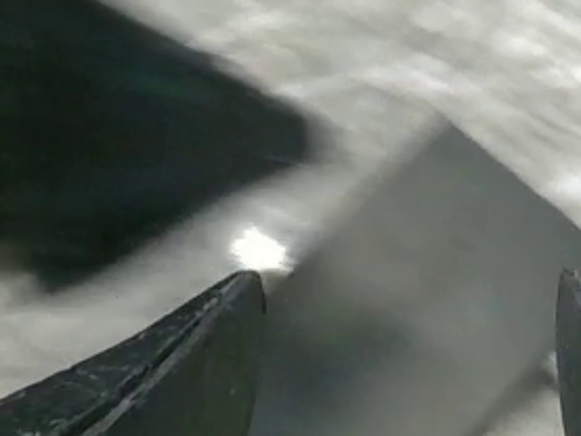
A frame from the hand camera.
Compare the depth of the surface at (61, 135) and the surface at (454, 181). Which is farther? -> surface at (454, 181)
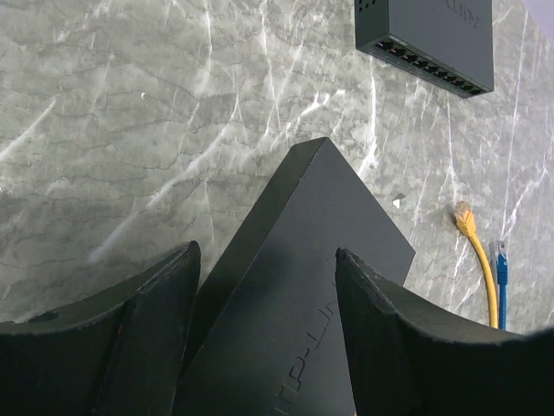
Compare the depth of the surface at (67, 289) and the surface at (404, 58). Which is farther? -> surface at (404, 58)
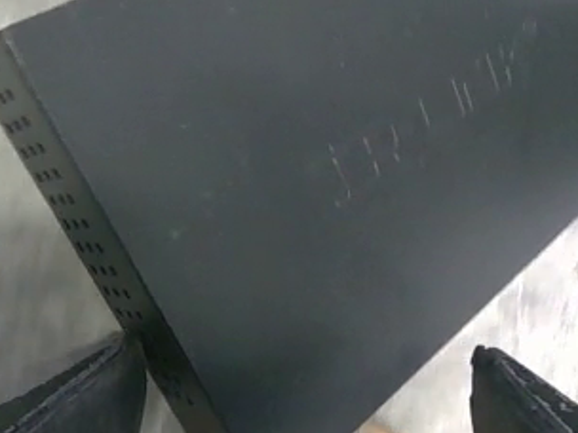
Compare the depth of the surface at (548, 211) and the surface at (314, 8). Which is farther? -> surface at (548, 211)
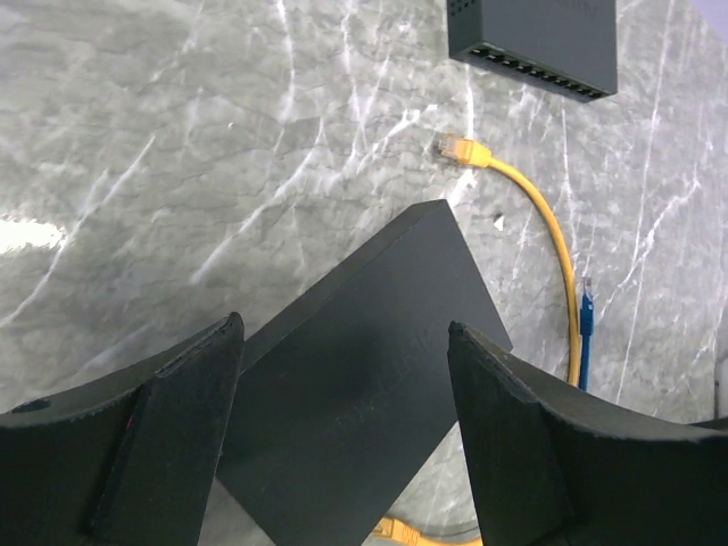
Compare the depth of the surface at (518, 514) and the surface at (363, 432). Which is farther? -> surface at (363, 432)
